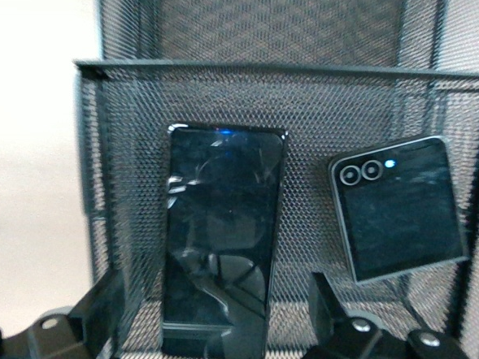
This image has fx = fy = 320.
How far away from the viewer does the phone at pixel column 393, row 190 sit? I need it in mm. 192 mm
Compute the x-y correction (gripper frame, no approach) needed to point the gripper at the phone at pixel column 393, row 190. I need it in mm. right 105 mm, up 41 mm
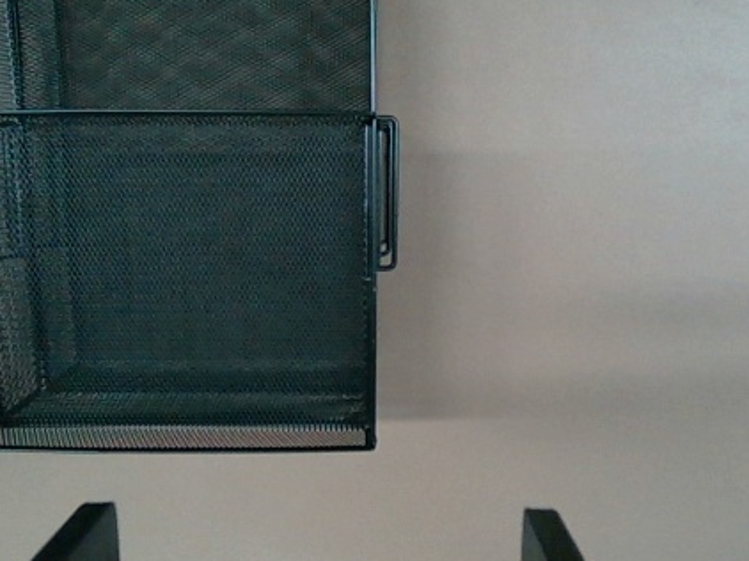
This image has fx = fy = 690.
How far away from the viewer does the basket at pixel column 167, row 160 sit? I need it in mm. 523 mm
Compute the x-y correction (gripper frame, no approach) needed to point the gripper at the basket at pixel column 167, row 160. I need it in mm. left 141 mm, up 104 mm
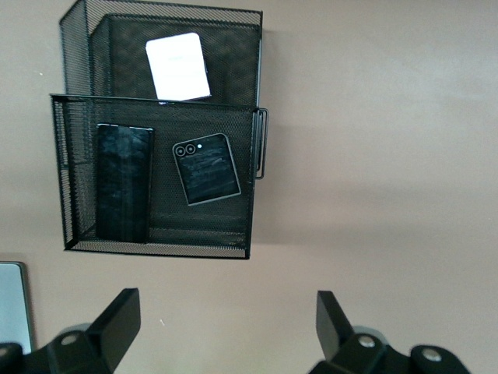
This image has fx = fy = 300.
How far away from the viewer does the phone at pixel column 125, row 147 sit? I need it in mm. 401 mm
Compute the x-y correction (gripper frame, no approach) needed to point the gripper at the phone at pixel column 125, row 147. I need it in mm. left 154 mm, up 86 mm
